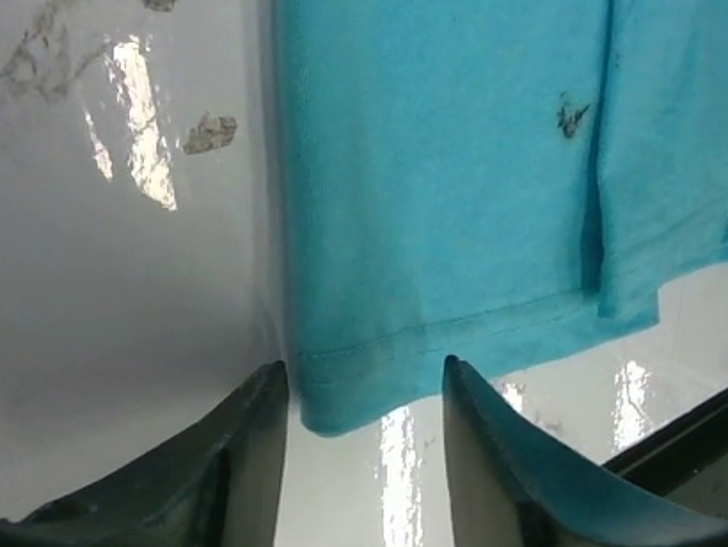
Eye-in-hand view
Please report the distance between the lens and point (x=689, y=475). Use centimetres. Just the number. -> 29.0
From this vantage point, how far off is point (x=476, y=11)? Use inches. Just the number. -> 6.0
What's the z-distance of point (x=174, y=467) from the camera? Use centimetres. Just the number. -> 8.8
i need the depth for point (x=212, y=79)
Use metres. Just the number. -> 0.127
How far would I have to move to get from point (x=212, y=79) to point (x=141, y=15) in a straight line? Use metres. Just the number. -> 0.016
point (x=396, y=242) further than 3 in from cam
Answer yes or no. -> yes
